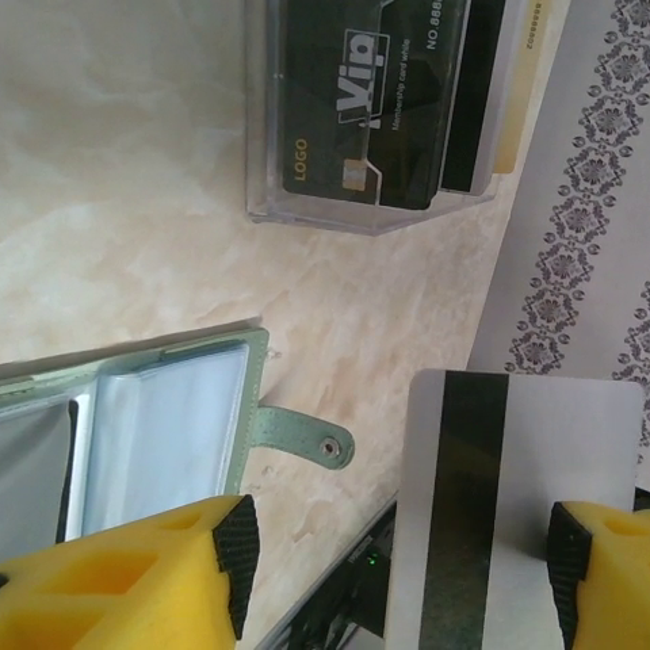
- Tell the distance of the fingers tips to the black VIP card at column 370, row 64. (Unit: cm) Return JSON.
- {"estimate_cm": 15.0}
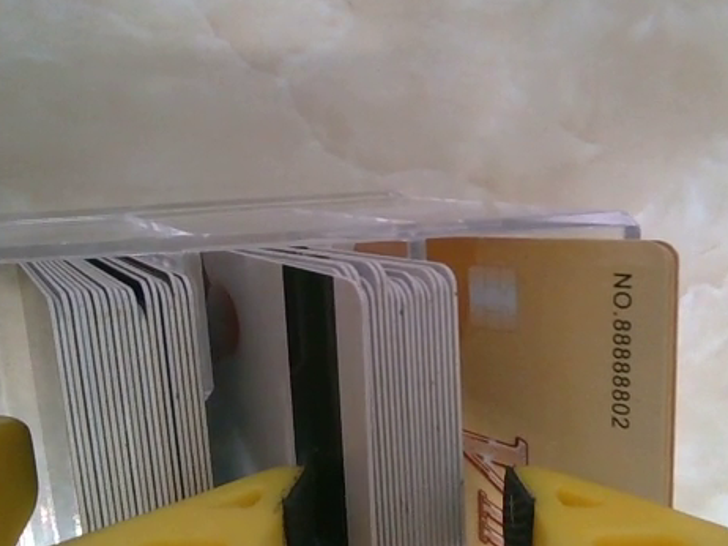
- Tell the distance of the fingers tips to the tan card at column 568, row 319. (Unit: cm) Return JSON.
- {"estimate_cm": 3.6}
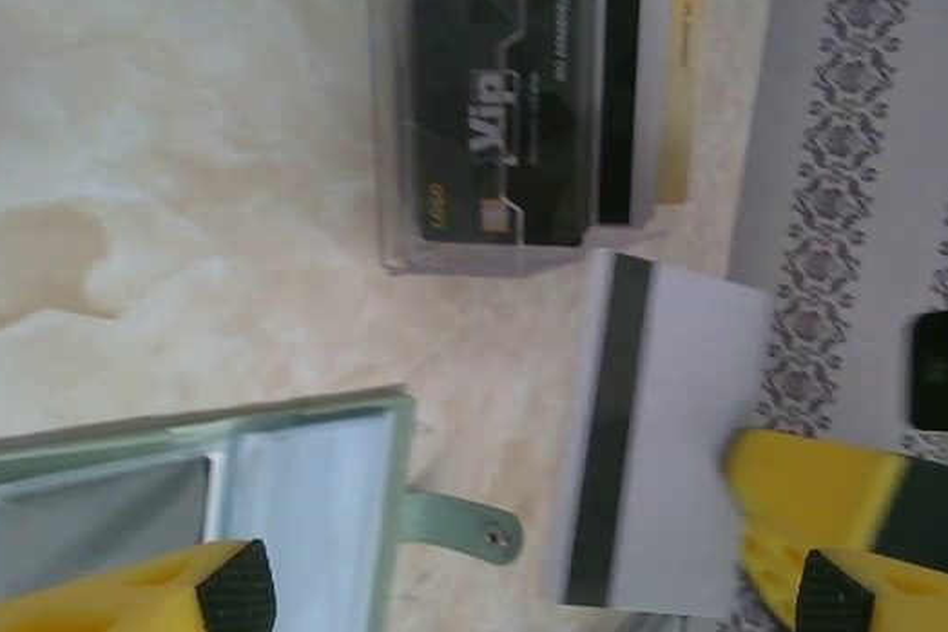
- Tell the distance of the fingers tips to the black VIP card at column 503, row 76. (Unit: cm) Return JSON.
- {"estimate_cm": 17.7}
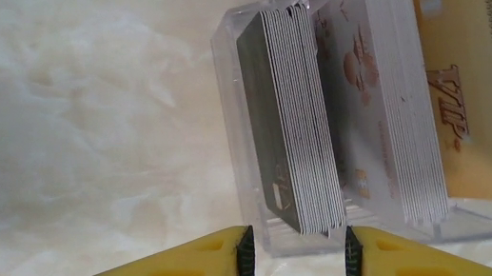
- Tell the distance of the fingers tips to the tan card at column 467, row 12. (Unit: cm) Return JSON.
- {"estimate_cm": 9.7}
